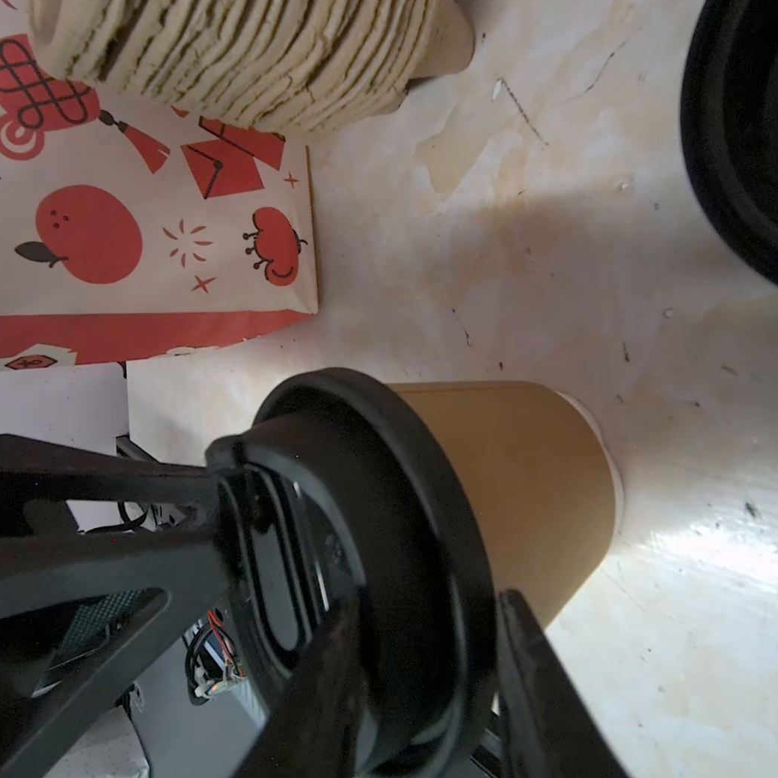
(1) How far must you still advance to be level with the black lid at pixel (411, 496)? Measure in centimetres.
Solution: 1.3cm
